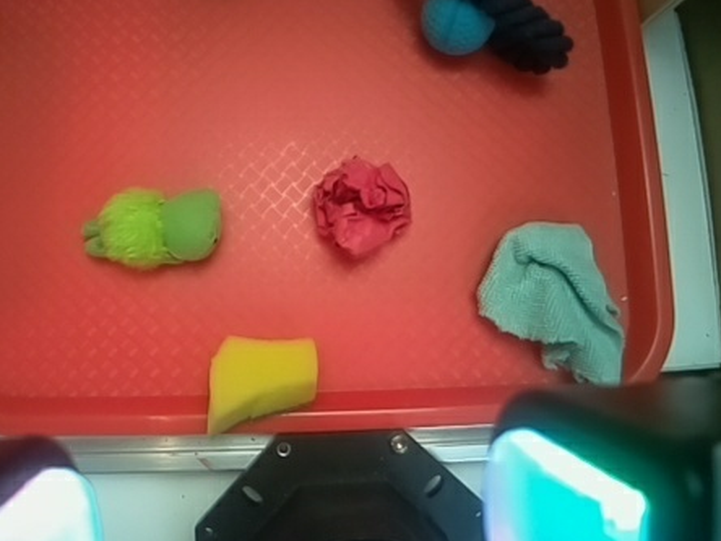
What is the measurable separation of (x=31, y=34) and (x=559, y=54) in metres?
0.301

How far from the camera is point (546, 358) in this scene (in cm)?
30.3

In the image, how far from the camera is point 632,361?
0.312 metres

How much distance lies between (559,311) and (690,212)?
0.125 metres

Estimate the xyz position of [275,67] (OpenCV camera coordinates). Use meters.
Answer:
(-0.049, -0.118, 0.307)

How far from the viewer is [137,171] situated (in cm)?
29.1

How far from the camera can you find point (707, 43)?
0.339 meters

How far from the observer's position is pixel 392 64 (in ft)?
1.037

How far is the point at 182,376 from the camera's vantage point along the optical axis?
0.283 meters

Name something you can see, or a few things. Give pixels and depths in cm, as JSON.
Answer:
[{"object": "red paper", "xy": [362, 205], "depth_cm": 26.4}, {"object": "yellow sponge", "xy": [262, 379], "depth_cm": 26.8}, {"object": "blue ball", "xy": [457, 20], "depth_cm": 29.3}, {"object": "green plush toy", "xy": [155, 229], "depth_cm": 26.6}, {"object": "teal cloth", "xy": [554, 299], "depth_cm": 29.1}]

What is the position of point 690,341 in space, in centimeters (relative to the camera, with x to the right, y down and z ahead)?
(19.8, 4.3, 33.1)

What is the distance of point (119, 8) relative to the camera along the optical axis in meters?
0.299

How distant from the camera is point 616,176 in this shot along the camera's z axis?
0.326 m

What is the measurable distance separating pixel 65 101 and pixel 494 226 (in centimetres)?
25.7

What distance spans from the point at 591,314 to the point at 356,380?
5.12 inches
